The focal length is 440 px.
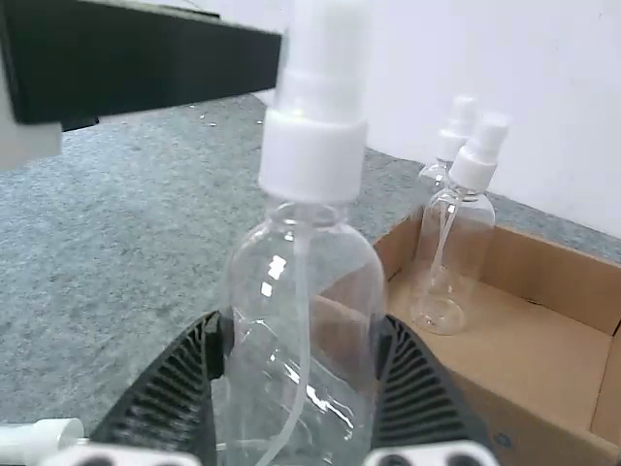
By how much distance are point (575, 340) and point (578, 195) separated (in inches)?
9.00

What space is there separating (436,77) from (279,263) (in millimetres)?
544

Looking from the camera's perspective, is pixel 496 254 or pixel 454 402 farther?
pixel 496 254

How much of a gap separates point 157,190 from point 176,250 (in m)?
0.124

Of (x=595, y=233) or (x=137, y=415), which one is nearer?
(x=137, y=415)

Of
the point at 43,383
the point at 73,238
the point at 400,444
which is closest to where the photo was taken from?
the point at 400,444

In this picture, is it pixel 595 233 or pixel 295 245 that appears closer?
pixel 295 245

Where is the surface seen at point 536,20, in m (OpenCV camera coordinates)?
(0.234, -0.231, 0.475)

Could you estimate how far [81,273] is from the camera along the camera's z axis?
39.2 centimetres

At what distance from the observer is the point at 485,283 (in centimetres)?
41.9

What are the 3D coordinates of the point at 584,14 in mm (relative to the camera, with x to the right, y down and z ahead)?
(268, -223, 442)

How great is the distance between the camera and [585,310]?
36.5cm

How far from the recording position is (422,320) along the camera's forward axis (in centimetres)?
35.6

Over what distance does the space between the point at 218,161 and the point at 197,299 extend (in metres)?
0.273

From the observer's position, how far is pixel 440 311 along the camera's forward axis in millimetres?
359

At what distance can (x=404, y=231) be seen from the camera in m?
0.390

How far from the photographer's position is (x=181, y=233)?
0.449m

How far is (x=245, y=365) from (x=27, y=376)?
0.276m

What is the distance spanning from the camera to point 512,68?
51.1 cm

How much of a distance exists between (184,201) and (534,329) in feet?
1.241

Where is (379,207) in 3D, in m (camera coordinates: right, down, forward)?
(0.075, -0.034, 0.538)

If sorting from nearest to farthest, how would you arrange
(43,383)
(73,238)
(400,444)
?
(400,444) → (43,383) → (73,238)

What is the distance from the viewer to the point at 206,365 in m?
0.105
